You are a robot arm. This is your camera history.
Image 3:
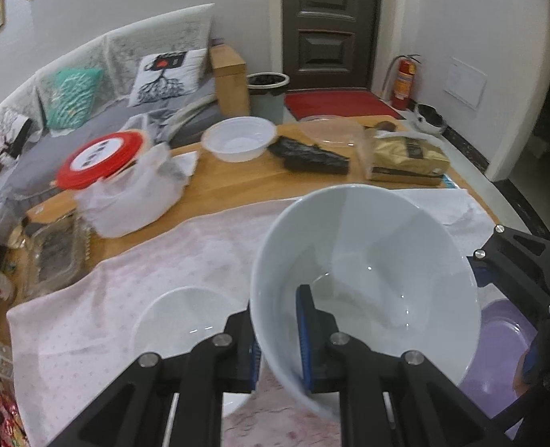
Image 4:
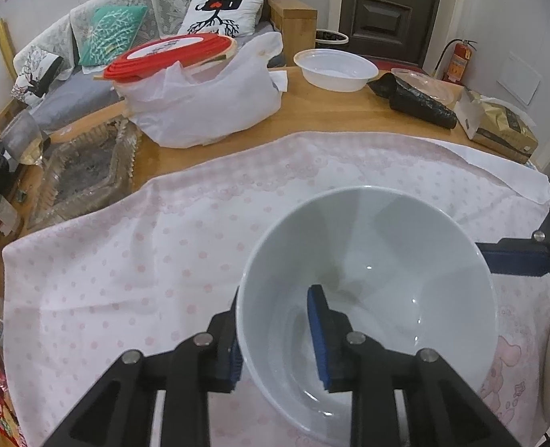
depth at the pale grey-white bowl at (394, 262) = 13.3cm
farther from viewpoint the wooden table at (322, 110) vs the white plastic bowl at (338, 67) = The white plastic bowl
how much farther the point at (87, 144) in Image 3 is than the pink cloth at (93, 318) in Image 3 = 9.9cm
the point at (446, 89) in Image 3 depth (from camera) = 124.1cm
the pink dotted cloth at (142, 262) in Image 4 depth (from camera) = 19.2cm
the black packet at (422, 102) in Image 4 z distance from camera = 28.3cm
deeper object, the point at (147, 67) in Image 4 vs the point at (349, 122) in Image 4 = The point at (349, 122) in Image 4
